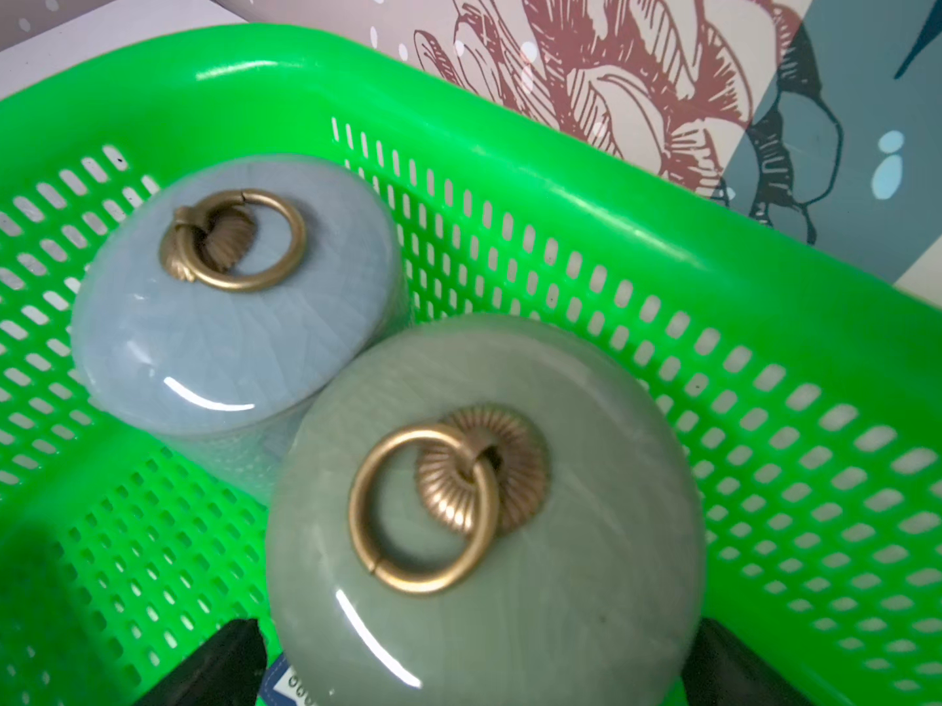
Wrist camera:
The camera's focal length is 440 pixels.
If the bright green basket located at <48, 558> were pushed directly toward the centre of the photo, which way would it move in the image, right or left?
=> Right
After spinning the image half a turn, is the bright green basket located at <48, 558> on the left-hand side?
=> No
